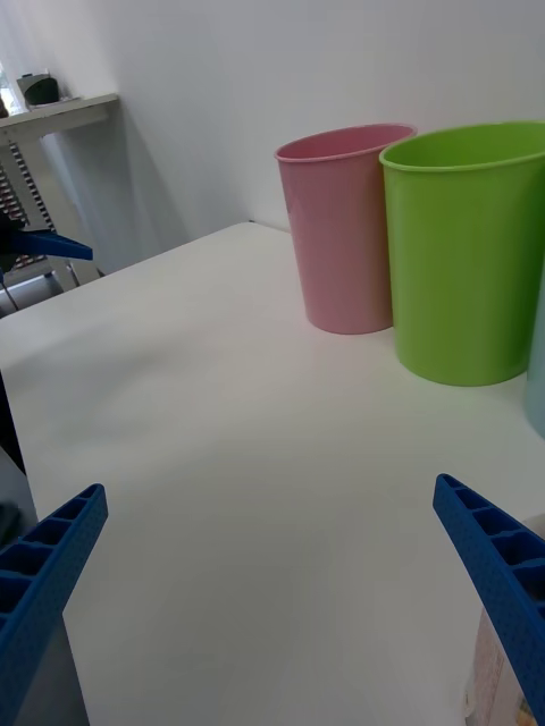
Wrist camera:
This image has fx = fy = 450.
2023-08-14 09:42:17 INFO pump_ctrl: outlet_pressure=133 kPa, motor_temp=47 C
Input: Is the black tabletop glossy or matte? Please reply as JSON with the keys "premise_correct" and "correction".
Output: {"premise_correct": false, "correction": "The tabletop is white, not black."}
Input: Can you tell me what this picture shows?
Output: It shows a white table against a pale wall with pink, green and partly visible light blue containers on it, seen between two blue gripper fingers.
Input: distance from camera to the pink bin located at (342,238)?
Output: I'd say 0.509 metres.
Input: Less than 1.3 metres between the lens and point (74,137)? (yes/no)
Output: No.
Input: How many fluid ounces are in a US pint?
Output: 16 fluid ounces
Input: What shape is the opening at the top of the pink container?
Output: Its opening looks oval.
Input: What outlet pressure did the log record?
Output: 133 kPa
